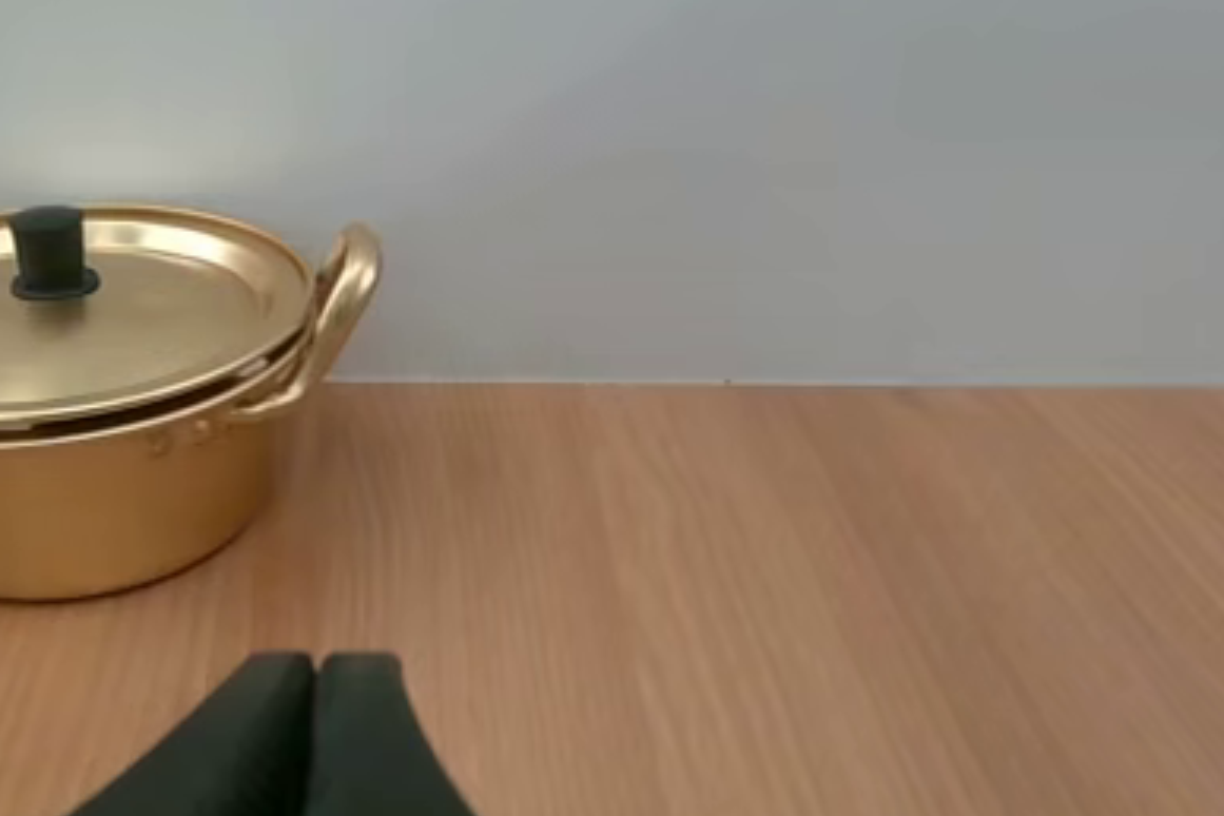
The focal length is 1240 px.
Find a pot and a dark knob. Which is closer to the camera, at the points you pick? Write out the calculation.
Pot: pixel (58, 393), depth ~ 33.4 cm
Dark knob: pixel (58, 270), depth ~ 38.5 cm
Compare the depths: 33.4 < 38.5
Closer to the camera: pot
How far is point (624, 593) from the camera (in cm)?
38.3
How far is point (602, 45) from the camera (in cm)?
44.6
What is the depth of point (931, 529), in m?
0.42
